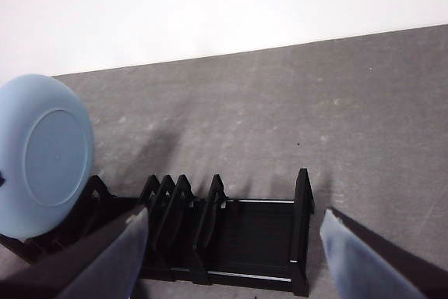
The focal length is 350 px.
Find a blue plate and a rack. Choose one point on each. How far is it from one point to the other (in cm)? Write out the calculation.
Blue plate: pixel (37, 126), depth ≈ 38.3 cm
Rack: pixel (216, 239), depth ≈ 45.8 cm
Offset in the image plane ≈ 23.9 cm
Depth offset = 45.8 - 38.3 = 7.5 cm
Straight-line distance = √(offset in the image plane² + depth offset²) = √(23.9² + 7.5²) = 25.0 cm
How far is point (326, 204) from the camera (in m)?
0.460
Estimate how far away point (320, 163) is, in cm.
50.9
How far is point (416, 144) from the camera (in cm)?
48.5
